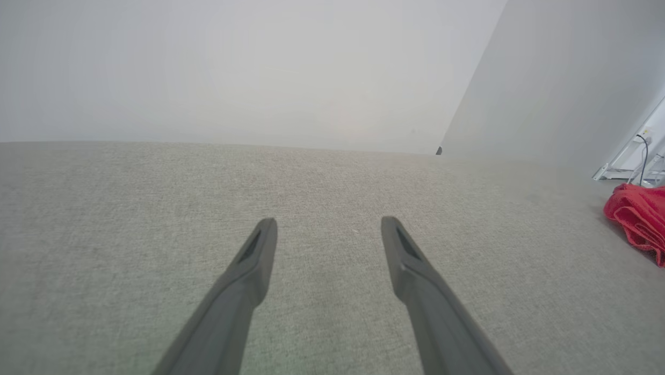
The pale wall at (204, 65) has a depth from the camera of 46.5 cm.
In camera coordinates, the surface at (95, 213) has a depth of 19.1 cm.
For the surface at (563, 272) versus the surface at (159, 128), the deeper object is the surface at (159, 128).
The 3D distance between the surface at (159, 128) and the pale wall at (204, 65) comes to 15.7 cm.
